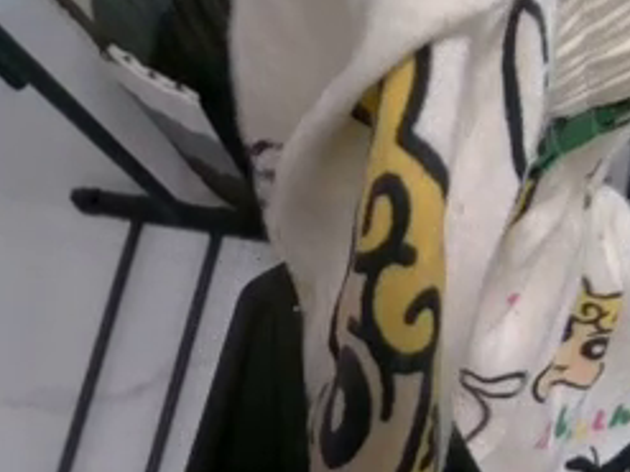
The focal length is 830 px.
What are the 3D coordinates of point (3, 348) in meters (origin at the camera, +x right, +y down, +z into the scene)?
(-0.503, 0.182, 1.296)

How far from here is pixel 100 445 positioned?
1.201 m

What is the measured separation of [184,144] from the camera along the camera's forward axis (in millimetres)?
1061

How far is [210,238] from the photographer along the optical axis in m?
1.289

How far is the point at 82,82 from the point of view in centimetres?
145.0

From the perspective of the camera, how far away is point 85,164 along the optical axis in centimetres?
139.3

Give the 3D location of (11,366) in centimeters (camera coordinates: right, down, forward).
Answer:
(-48.6, 20.9, 128.3)

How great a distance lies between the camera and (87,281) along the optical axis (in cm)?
131.0

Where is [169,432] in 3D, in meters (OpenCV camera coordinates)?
(-0.212, 0.289, 1.184)

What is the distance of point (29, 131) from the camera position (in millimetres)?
1447

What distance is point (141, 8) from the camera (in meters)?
1.207

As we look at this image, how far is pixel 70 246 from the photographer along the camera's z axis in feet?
4.406
